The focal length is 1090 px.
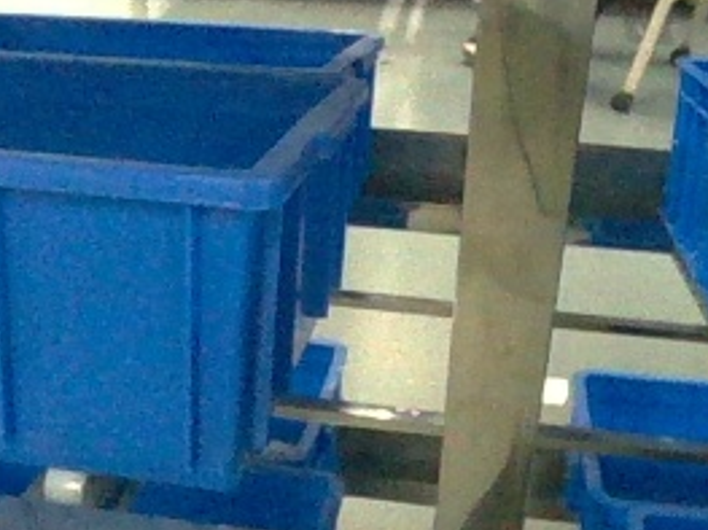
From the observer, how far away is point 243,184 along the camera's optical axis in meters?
0.491

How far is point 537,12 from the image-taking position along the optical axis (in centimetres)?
36.1

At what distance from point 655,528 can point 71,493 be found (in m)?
0.618

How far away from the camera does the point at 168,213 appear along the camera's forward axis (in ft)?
1.660

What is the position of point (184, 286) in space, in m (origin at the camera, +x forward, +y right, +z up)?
(0.517, -0.081, -0.010)

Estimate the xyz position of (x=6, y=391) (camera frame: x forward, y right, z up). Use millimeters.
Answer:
(549, -176, -64)

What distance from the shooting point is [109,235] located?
0.515 m

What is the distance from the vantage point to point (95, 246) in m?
0.518

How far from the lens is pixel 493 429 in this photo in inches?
17.24

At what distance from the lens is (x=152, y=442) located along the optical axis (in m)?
0.551

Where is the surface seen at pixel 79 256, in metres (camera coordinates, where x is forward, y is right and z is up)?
(0.521, -0.132, 0.004)

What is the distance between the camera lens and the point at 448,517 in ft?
1.521

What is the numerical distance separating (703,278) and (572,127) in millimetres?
541

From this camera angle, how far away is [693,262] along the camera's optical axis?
88.9cm
